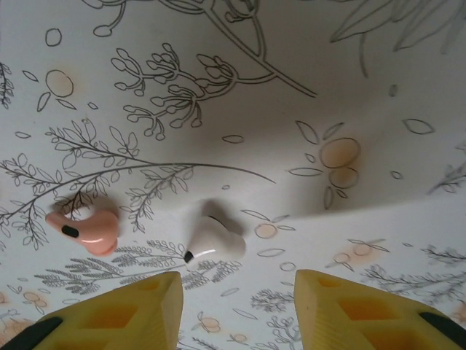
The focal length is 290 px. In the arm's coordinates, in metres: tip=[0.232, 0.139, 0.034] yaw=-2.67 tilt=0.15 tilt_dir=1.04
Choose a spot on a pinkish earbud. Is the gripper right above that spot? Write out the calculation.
Pinkish earbud: pixel (84, 227)
Going straight down, the gripper lands at: (245, 230)
Gap right in the image: about -0.061 m
Gap up in the image: about 0.008 m
Image right, in the arm's axes = (cos(yaw), sin(yaw)) = (cos(-2.67), sin(-2.67)) = (-0.891, -0.454)
Image up, in the arm's axes = (-sin(yaw), cos(yaw)) = (0.454, -0.891)
Move = gap right * image right + gap up * image up = -0.061 * (-0.891, -0.454) + 0.008 * (0.454, -0.891) = (0.058, 0.021) m
New position = tip + move = (0.232, 0.139) + (0.058, 0.021) = (0.290, 0.160) m
Distance to move = sqrt(0.058^2 + 0.021^2) = 0.062 m
Lined up (within 0.02 m)? 0.062 >= 0.02, so no
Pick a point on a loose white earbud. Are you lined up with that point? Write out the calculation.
Loose white earbud: pixel (213, 240)
Going straight down, the gripper lands at: (245, 230)
Gap right in the image: about -0.011 m
Gap up in the image: about 0.005 m, after correcting for the viewing angle (in raw pixels, the point is below the landing spot)
Image right, in the arm's axes = (cos(yaw), sin(yaw)) = (cos(-2.67), sin(-2.67)) = (-0.891, -0.454)
Image up, in the arm's axes = (-sin(yaw), cos(yaw)) = (0.454, -0.891)
Move = gap right * image right + gap up * image up = -0.011 * (-0.891, -0.454) + 0.005 * (0.454, -0.891) = (0.012, 0.001) m
New position = tip + move = (0.232, 0.139) + (0.012, 0.001) = (0.244, 0.140) m
Distance to move = sqrt(0.012^2 + 0.001^2) = 0.012 m
Lined up (within 0.02 m)? 0.012 < 0.02, so yes
